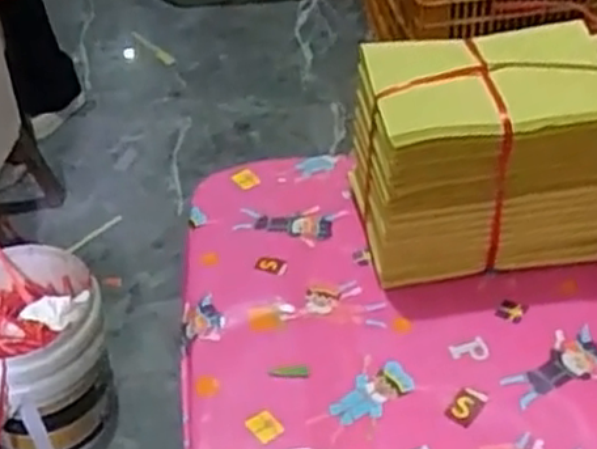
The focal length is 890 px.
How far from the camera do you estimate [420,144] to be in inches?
22.40

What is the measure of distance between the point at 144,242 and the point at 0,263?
428 millimetres

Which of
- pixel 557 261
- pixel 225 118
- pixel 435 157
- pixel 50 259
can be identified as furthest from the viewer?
pixel 225 118

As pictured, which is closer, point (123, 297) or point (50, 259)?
point (50, 259)

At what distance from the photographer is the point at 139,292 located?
1.695 meters

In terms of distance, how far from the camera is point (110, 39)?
2.508 meters

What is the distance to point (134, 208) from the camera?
1.884 m

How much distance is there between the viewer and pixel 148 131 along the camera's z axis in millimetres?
2139

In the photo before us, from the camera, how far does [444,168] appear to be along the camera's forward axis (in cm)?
57.9

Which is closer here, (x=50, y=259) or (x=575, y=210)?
(x=575, y=210)

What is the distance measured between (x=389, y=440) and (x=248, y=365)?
0.107 meters

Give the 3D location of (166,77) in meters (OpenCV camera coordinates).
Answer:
(-0.337, -0.376, 2.277)

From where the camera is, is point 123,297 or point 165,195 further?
point 165,195

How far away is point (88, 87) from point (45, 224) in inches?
19.64

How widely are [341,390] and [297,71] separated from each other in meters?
1.646

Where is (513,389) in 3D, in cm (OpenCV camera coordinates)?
(13.5, 10.4, 57.5)

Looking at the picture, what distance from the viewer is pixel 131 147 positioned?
6.827ft

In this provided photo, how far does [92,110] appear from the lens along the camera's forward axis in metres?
2.287

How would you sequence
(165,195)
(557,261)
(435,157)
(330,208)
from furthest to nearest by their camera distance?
(165,195) > (330,208) > (557,261) > (435,157)

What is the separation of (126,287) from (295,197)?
1.030 m

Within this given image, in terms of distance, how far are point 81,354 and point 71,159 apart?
876 millimetres

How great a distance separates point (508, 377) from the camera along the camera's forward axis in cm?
58.0

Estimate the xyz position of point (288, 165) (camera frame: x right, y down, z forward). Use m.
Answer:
(-0.008, -0.049, 0.744)
